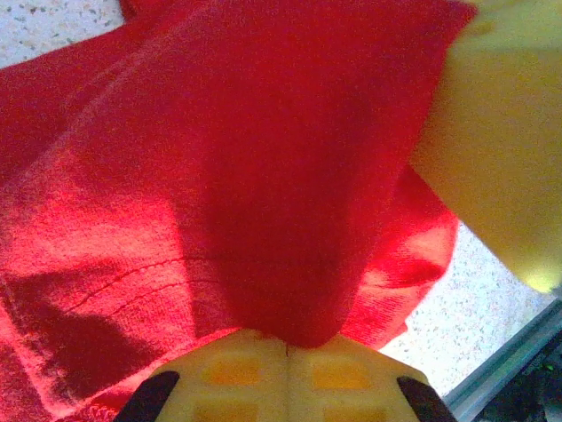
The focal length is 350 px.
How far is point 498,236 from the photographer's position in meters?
0.049

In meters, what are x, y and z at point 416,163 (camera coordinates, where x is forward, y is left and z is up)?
(0.058, -0.023, 0.008)

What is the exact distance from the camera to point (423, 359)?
282mm

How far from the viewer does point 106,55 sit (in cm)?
15.7

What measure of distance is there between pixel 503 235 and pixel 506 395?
39.2 cm

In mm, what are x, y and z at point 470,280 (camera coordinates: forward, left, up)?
(324, -179, -66)

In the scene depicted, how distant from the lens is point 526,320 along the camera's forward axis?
0.374 meters

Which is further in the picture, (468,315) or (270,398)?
(468,315)

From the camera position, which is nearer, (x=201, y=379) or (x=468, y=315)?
(x=201, y=379)

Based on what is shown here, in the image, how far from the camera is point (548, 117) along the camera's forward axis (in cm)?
3.7

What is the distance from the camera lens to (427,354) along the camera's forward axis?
28.4cm

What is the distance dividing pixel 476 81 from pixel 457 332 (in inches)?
12.72

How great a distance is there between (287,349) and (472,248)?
1.046ft

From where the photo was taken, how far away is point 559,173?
0.039 m

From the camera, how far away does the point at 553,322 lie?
1.322 ft

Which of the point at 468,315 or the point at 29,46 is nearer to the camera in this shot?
the point at 29,46

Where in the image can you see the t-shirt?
(221,175)

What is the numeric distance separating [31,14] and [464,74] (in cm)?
20.0
